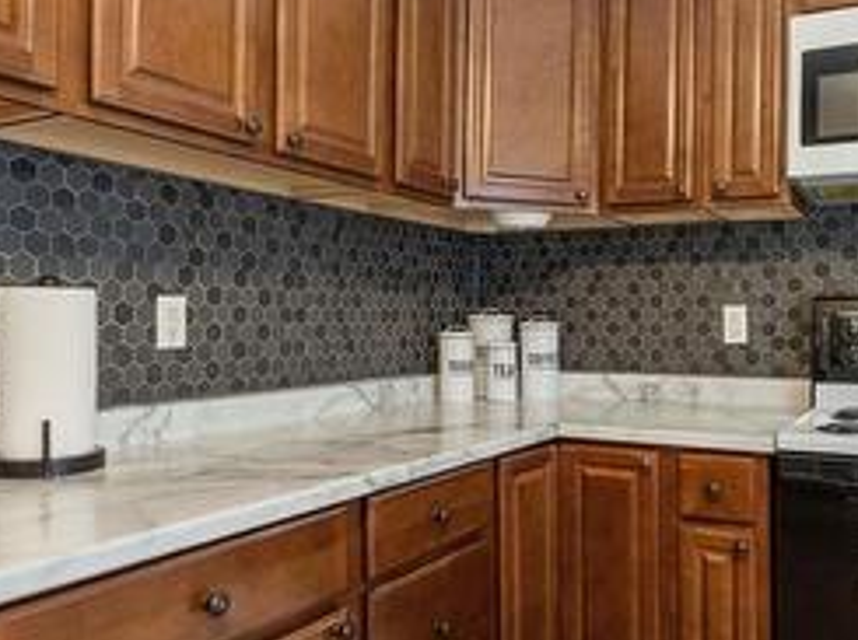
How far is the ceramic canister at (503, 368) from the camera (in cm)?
247.3
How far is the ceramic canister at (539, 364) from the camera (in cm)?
252.3
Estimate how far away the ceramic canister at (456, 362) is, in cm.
252.0
